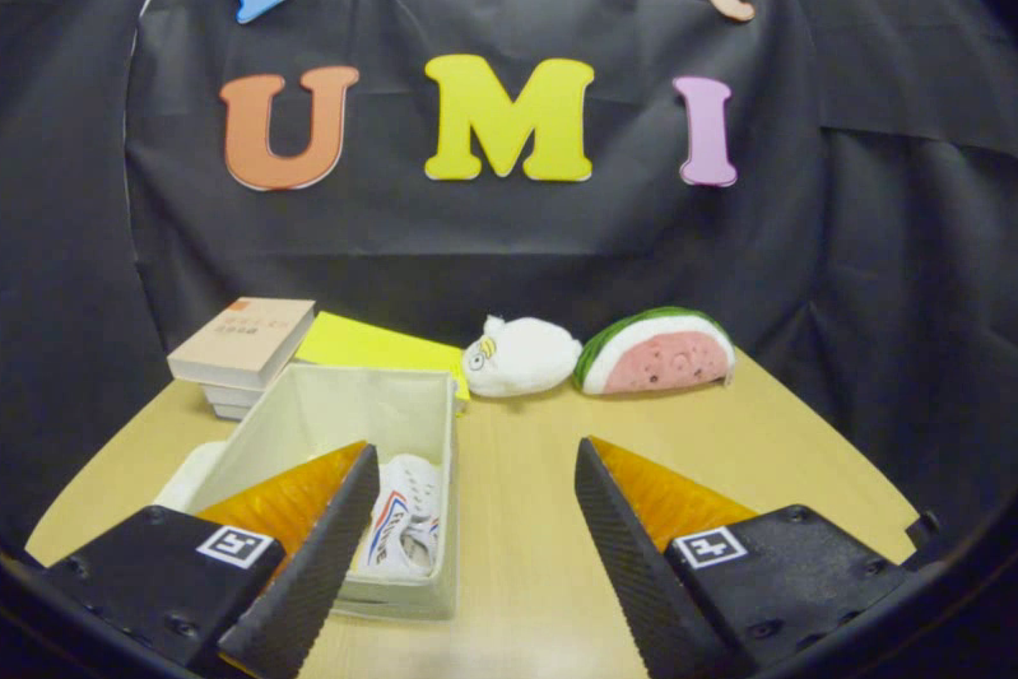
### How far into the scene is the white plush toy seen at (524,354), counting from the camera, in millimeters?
604 mm

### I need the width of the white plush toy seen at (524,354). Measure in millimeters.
179 mm

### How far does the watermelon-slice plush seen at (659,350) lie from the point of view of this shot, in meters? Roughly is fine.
0.61 m

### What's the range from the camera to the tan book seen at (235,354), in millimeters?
487 mm

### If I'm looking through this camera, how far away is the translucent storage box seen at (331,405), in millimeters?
426 mm

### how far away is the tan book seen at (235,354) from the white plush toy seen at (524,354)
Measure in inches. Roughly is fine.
17 in

